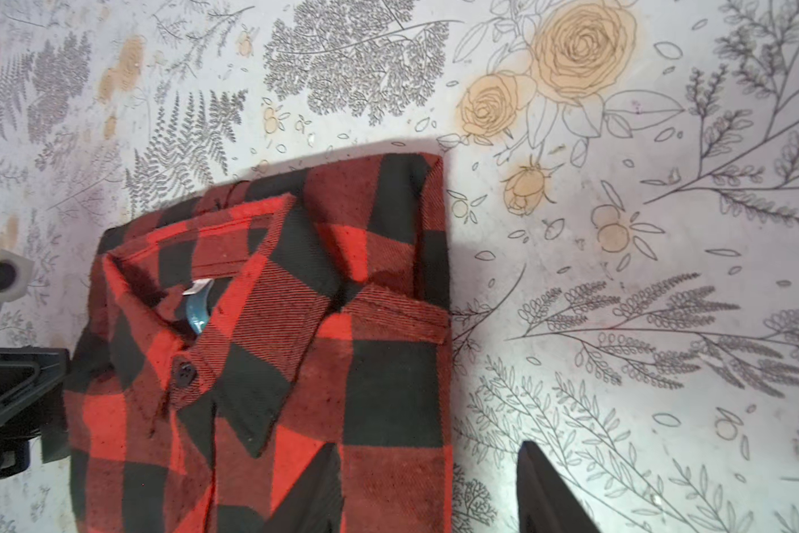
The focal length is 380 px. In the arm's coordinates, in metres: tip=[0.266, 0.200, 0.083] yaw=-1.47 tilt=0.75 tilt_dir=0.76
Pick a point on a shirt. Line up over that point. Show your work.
Shirt: pixel (202, 418)
Going straight down, the gripper lands at: (511, 395)
Error right in the picture ~ -0.134 m
Error up in the picture ~ -0.017 m
Picture right, in the arm's axes = (cos(yaw), sin(yaw)) = (cos(-1.47), sin(-1.47)) = (0.101, -0.995)
Picture up, in the arm's axes = (-sin(yaw), cos(yaw)) = (0.995, 0.101)
Move = error right * picture right + error up * picture up = -0.134 * (0.101, -0.995) + (-0.017) * (0.995, 0.101) = (-0.030, 0.132) m
Target = tip + move = (0.266, 0.200) + (-0.030, 0.132) = (0.236, 0.332) m
Length of the move = sqrt((-0.030)**2 + 0.132**2) = 0.135 m
Lined up to begin with (within 0.02 m)? 0.135 >= 0.02, so no
